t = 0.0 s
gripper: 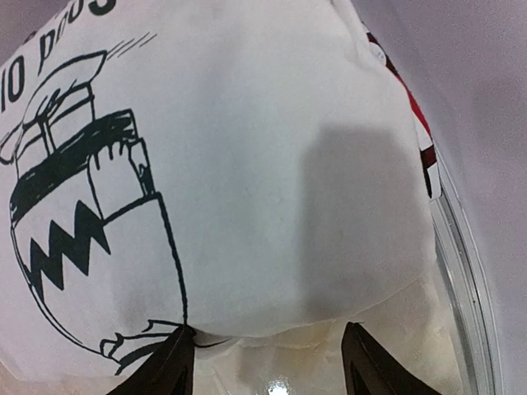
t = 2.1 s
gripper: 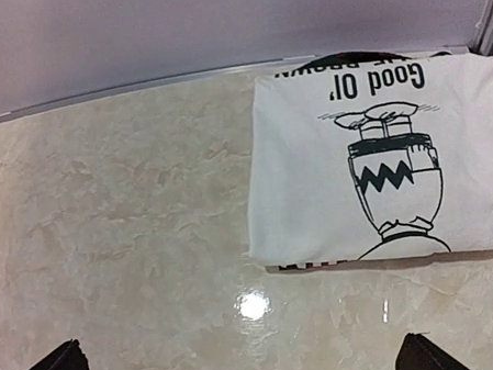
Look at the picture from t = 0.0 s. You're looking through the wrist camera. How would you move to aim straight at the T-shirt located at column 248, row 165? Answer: Left 0.2 inches and up 2.3 inches
